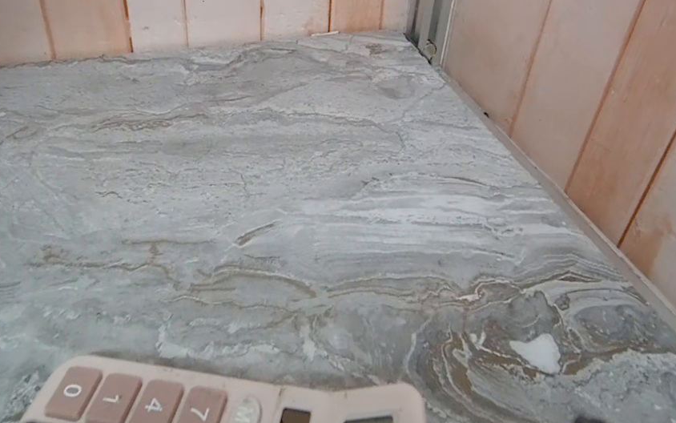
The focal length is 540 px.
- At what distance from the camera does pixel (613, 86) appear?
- 0.347 m
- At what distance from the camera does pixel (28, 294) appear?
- 0.256 m
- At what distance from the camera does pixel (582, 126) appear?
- 0.376 m
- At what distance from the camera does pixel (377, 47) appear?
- 0.469 m
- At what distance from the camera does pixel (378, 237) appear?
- 0.300 m
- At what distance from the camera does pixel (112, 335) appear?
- 0.244 m
